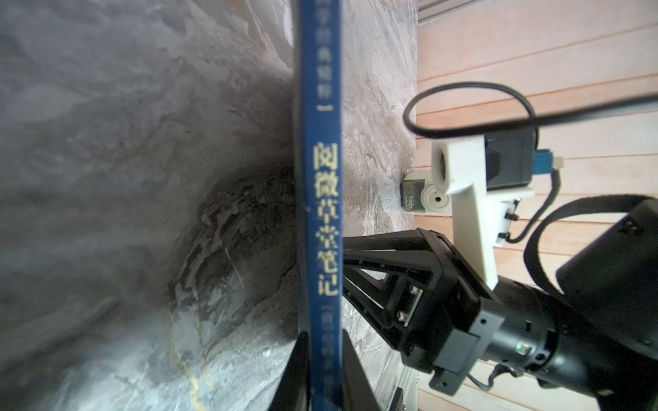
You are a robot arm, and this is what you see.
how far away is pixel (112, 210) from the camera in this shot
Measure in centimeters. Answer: approx. 8.2 cm
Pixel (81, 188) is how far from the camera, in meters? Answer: approx. 0.075 m
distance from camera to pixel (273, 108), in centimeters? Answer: approx. 14.3 cm
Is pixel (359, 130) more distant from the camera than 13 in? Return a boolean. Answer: false
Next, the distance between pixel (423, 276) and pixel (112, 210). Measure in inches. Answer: approx. 6.1 in
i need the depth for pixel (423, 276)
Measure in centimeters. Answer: approx. 14.3 cm
